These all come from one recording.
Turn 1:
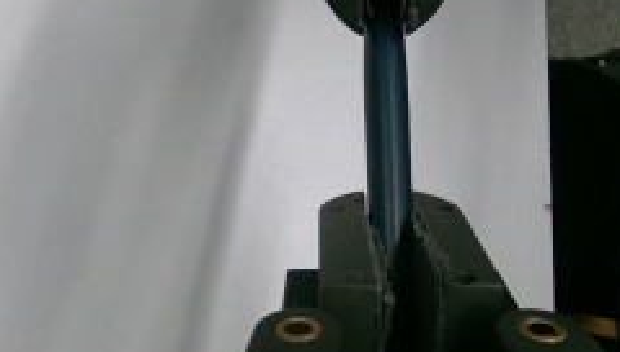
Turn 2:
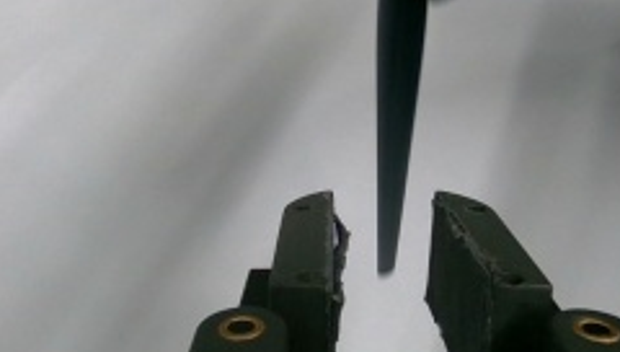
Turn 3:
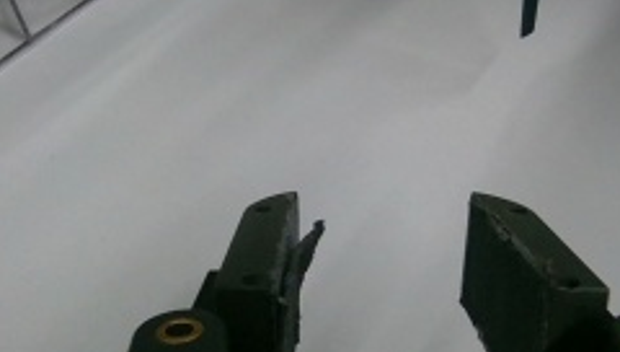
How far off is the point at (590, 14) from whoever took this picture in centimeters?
27.3 centimeters
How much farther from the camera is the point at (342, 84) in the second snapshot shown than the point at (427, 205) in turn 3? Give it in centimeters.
6.3 centimeters
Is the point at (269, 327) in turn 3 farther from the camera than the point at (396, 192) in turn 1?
no
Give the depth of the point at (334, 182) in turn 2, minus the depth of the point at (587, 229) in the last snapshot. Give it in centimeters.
3.3 centimeters
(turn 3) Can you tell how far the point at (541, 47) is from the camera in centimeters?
25.6 centimeters
